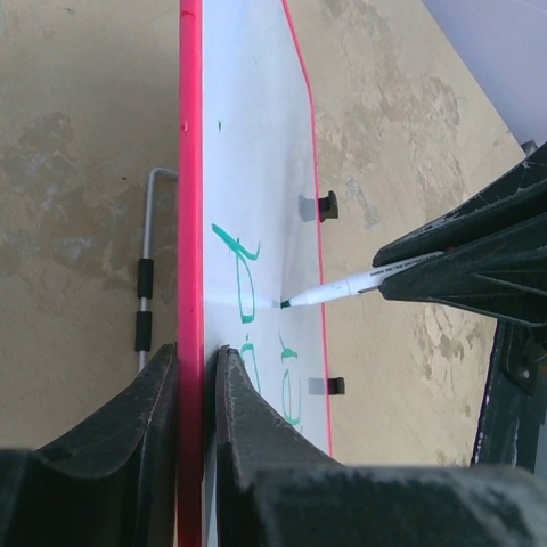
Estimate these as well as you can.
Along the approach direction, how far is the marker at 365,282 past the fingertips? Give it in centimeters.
6.9 cm

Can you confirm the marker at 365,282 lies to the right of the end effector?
yes

